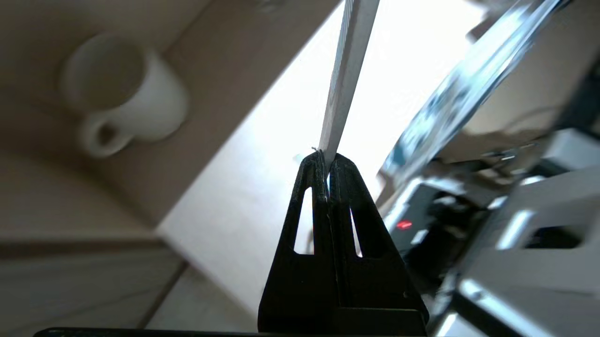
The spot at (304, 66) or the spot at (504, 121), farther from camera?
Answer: the spot at (504, 121)
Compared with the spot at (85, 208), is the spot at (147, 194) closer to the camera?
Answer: no
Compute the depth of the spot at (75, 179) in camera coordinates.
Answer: about 342mm
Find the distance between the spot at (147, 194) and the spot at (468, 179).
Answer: about 791mm
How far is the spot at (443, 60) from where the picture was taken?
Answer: about 368mm
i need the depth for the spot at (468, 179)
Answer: about 826mm
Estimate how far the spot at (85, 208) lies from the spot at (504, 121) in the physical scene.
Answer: about 1229mm
